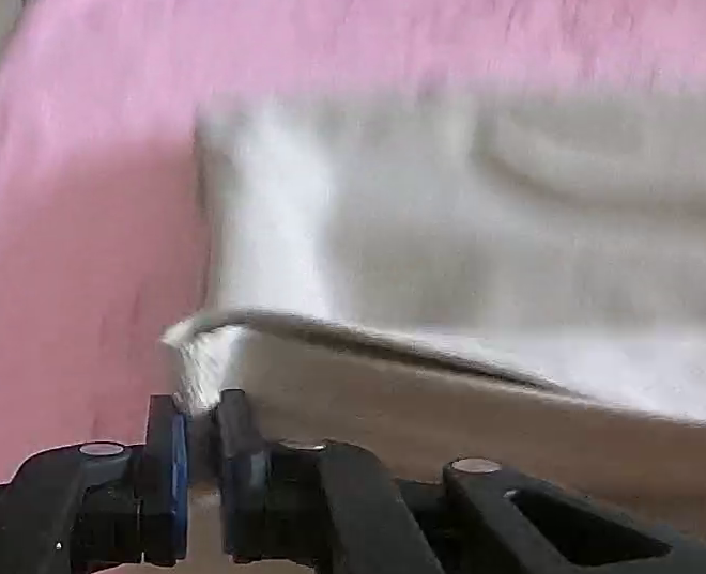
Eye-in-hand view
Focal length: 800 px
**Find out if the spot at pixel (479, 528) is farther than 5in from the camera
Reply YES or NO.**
NO

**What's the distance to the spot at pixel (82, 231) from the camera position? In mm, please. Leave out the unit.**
303

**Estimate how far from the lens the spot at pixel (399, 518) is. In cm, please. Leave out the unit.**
8.6

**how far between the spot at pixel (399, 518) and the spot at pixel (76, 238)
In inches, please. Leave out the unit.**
9.7

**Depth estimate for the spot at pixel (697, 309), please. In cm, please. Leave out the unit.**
25.3

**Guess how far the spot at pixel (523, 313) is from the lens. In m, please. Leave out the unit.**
0.252

